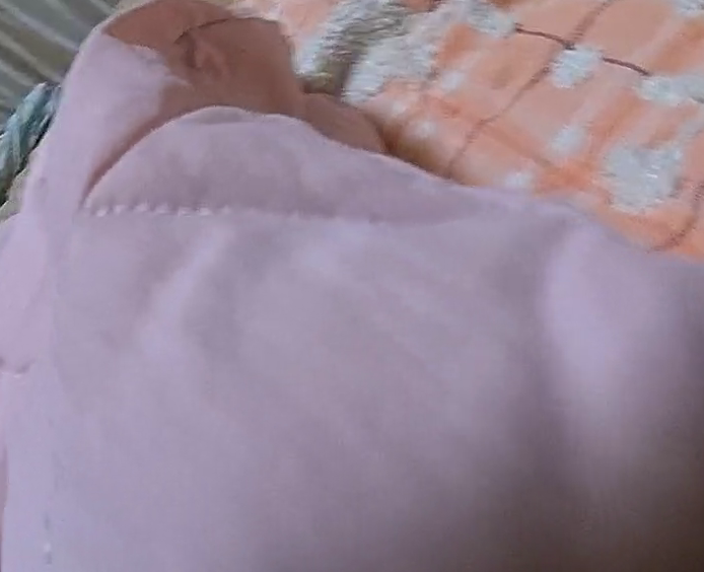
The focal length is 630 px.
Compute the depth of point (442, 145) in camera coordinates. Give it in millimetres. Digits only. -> 187
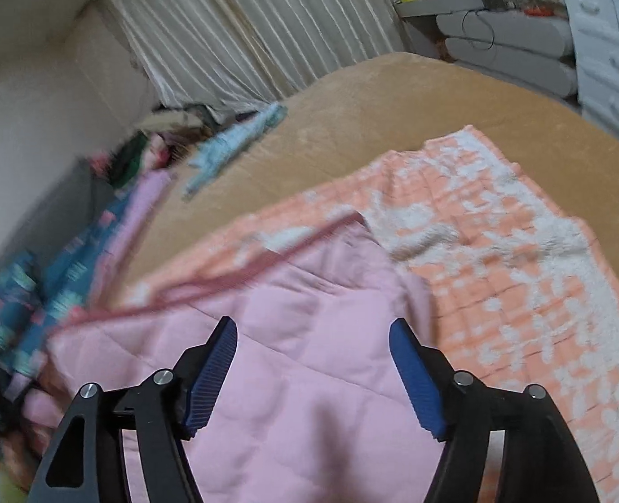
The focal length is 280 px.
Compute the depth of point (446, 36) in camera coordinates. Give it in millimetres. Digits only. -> 1296
